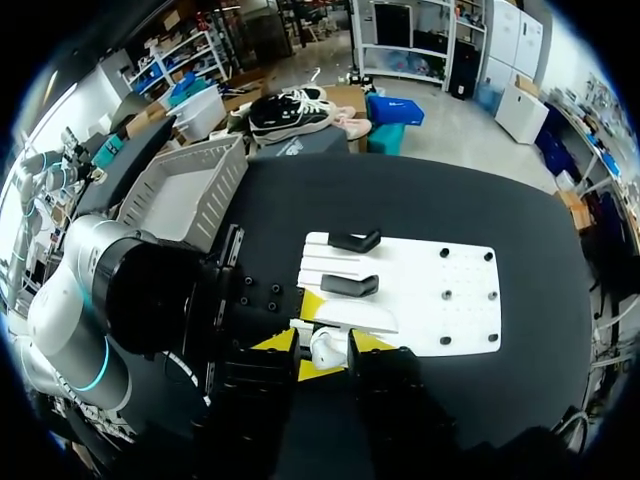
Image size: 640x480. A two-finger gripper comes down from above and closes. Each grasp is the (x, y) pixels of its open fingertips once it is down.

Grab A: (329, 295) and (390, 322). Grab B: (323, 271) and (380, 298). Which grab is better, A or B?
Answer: B

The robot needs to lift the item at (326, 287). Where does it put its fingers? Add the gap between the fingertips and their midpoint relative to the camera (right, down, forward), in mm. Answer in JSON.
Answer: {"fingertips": [[347, 305], [351, 273]], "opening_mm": 42, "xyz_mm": [31, 48, 259]}

